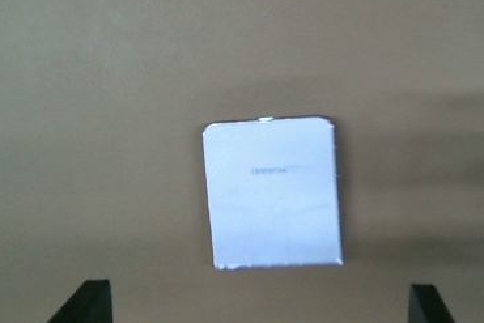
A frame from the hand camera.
Looking at the phone at pixel (272,192), how wide is it?
Around 7.7 cm.
distance from camera to the phone at pixel (272,192)?
Around 29.7 cm.
